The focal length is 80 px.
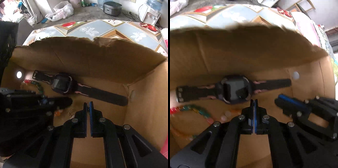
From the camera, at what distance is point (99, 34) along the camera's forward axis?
0.206 meters

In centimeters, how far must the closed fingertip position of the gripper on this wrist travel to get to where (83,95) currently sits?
3.7

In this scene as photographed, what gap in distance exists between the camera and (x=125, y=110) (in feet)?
0.458

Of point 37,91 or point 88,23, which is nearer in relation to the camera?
point 37,91

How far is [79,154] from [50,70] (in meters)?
0.197

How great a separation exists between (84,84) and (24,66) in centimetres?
15.8

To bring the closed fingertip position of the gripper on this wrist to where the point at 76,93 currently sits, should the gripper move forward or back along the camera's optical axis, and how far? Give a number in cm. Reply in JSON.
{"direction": "forward", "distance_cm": 3.5}

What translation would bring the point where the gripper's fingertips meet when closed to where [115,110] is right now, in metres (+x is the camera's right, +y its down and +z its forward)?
(0.057, 0.011, 0.017)

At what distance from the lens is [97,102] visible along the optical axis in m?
0.153

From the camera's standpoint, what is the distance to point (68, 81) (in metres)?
0.143

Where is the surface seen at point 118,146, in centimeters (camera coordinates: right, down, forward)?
(2.4, 4.5, 4.0)

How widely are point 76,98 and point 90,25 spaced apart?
0.788 feet

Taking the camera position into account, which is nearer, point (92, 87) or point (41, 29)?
point (92, 87)

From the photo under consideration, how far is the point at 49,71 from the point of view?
0.551ft

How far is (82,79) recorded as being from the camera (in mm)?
164

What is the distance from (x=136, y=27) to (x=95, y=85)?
0.260m

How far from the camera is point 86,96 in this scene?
0.157 metres

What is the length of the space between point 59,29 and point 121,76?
0.878 ft

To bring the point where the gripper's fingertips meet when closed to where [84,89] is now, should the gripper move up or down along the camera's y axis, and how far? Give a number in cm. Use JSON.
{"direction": "up", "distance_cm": 3.0}

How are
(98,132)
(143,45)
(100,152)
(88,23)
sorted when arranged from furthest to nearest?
(88,23) > (143,45) > (100,152) > (98,132)

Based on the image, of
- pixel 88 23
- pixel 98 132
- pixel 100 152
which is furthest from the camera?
pixel 88 23

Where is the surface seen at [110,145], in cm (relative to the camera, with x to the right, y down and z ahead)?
(1.9, 4.4, 4.2)

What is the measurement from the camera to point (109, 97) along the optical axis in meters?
0.147

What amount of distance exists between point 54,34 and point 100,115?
288mm

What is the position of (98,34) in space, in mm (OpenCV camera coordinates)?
(41, -150, 206)

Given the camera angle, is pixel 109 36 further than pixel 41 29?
No

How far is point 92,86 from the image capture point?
0.160 metres
